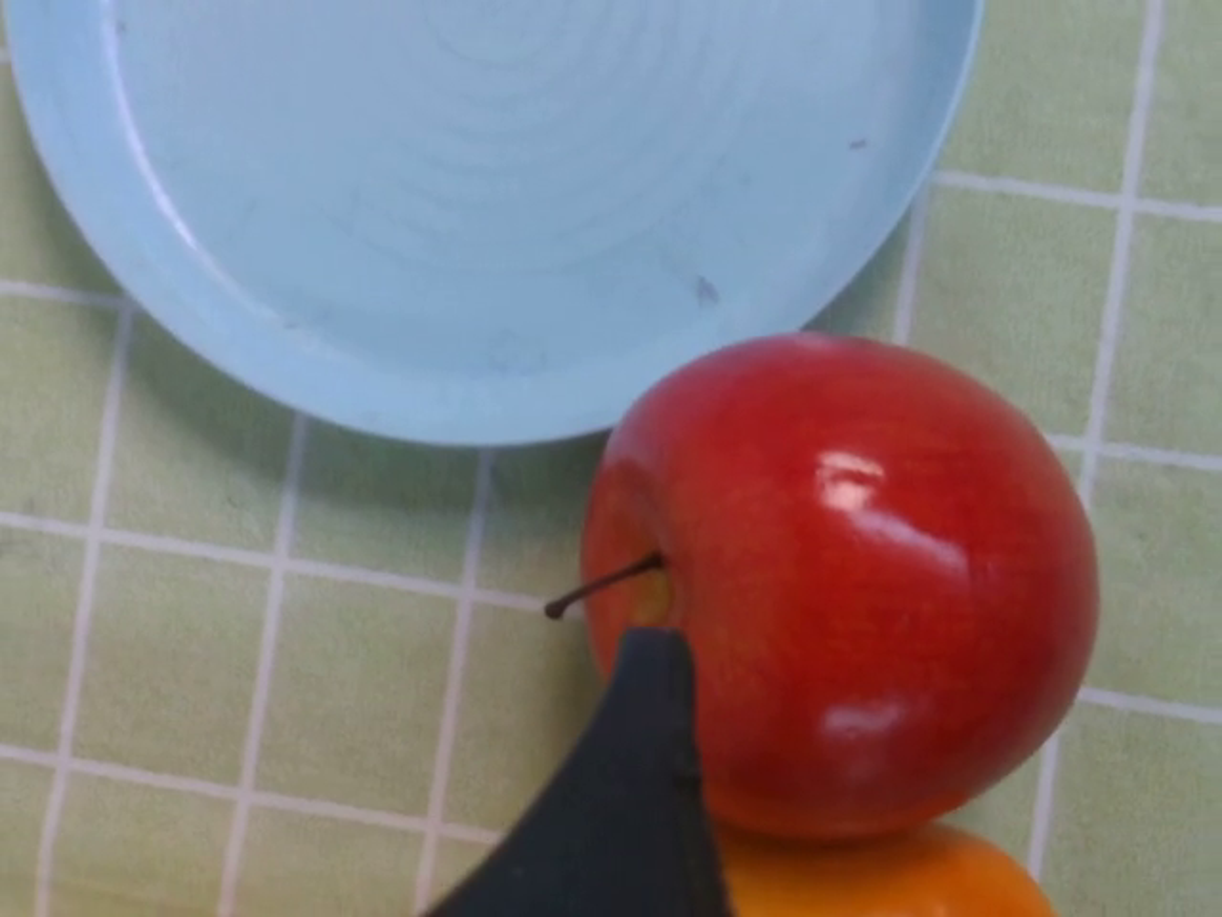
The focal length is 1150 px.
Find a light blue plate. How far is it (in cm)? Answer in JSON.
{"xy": [443, 220], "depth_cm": 23.7}
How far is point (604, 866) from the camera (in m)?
0.071
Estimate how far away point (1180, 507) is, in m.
0.225
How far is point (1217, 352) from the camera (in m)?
0.224
